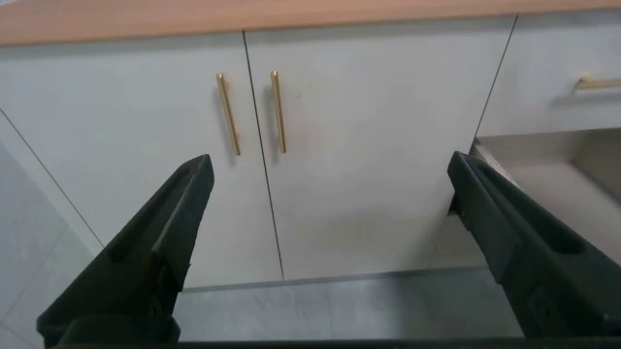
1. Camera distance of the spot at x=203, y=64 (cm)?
Approximately 43.4 cm
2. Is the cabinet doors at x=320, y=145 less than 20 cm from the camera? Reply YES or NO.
NO
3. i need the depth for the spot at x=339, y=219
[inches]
Approximately 27.2 in
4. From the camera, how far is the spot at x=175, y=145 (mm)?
Approximately 514 mm
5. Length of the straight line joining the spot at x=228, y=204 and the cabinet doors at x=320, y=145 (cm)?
Approximately 21.5 cm
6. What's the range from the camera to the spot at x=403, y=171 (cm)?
Approximately 62.1 cm
